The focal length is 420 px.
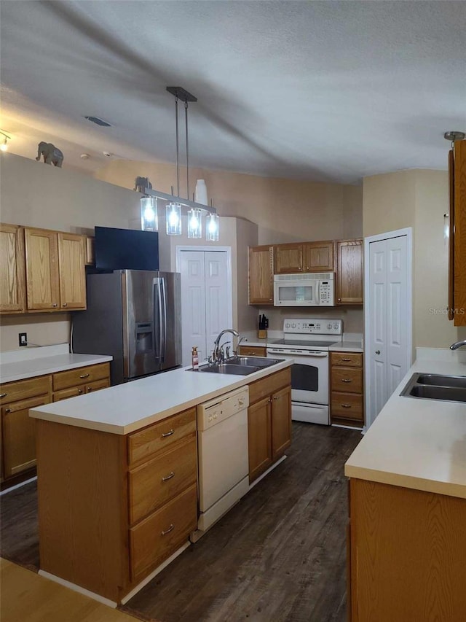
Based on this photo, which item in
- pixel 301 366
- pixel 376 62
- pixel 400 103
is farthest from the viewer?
pixel 301 366

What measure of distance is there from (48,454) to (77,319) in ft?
7.47

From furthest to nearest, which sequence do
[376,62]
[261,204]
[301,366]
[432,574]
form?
1. [261,204]
2. [301,366]
3. [376,62]
4. [432,574]

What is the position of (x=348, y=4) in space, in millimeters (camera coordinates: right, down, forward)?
(401, -1065, 1449)

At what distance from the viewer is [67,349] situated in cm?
418

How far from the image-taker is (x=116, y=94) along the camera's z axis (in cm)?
291

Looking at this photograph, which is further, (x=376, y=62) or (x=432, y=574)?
(x=376, y=62)

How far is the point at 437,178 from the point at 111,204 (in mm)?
3291

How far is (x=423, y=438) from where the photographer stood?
161cm

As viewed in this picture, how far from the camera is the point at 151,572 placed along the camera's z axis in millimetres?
2109

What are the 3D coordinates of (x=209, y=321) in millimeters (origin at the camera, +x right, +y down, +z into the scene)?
(-285, 123, 5020)

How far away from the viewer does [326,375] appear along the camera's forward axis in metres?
4.45

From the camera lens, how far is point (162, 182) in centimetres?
542

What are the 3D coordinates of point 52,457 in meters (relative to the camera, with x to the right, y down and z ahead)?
(-0.90, 0.73, 2.07)

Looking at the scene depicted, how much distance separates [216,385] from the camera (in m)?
2.64

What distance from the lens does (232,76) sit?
2.21 m

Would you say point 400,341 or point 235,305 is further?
point 235,305

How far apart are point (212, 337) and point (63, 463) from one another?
307 centimetres

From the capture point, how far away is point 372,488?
135cm

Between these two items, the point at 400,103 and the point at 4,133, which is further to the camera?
the point at 4,133

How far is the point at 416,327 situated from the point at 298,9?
2.67 m

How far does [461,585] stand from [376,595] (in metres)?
0.26

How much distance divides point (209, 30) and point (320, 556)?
2.67 m
